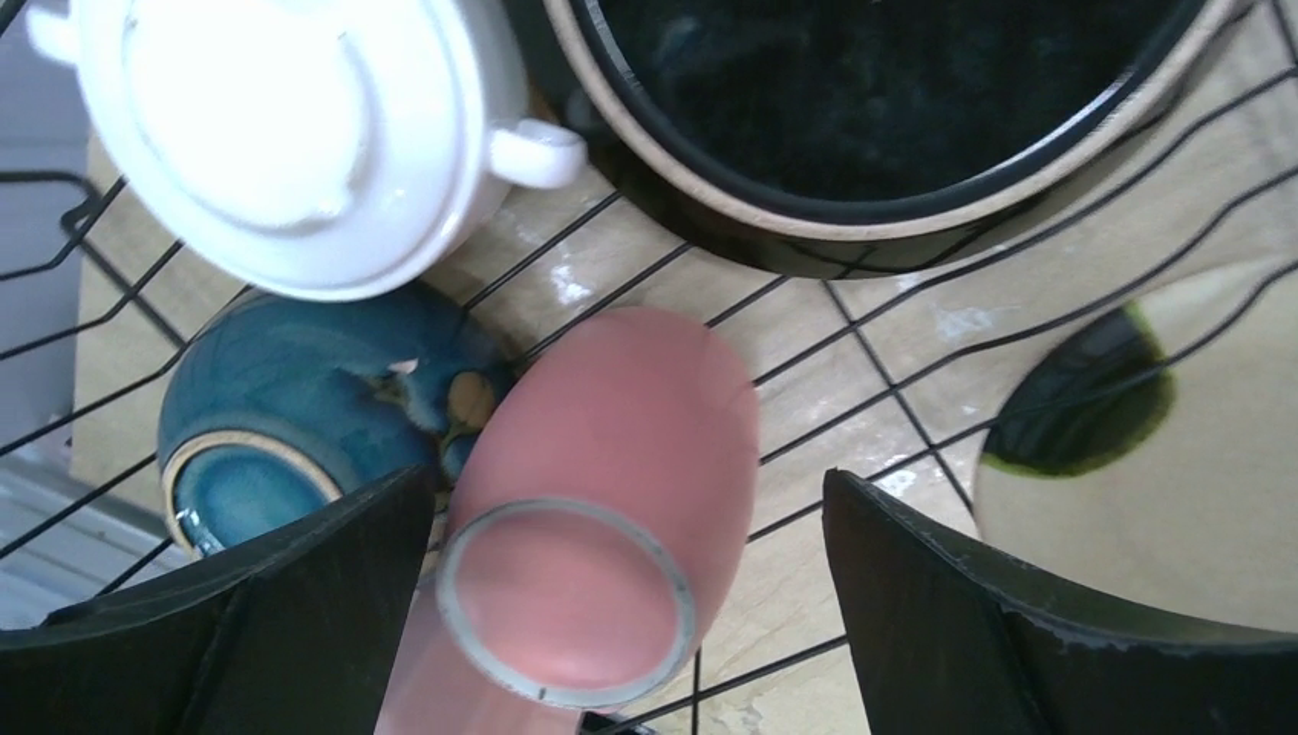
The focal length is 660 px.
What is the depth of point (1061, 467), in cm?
20.6
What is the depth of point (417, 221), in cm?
17.1
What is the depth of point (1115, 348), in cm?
22.1
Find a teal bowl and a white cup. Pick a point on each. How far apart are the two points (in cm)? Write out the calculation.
Teal bowl: at (326, 394), depth ≈ 18.6 cm
White cup: at (322, 137), depth ≈ 15.8 cm
Difference in the image plane ≈ 6.4 cm
Depth difference = 18.6 − 15.8 = 2.8 cm
Straight-line distance = √(difference in the image plane² + depth difference²) = √(6.4² + 2.8²) = 7.0 cm
